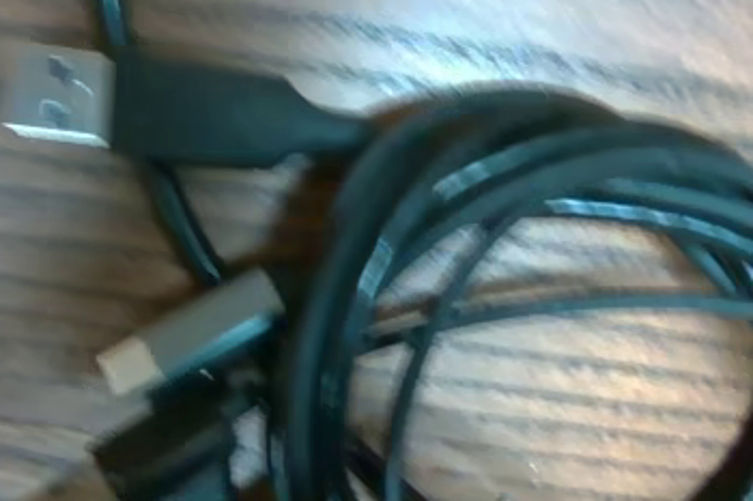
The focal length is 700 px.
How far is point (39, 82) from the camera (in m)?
0.10
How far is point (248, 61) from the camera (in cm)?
11.1
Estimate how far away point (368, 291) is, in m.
0.11
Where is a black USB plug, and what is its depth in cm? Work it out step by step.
Pixel: (168, 110)
Edges: (8, 79), (361, 144)
Span in the image = sqrt((361 - 8)^2 + (144 - 79)^2) = 359 px
Physical span ≈ 5.3 cm
Depth = focal length * physical span / span in the image = 700 * 5.3 / 359 = 10.3 cm
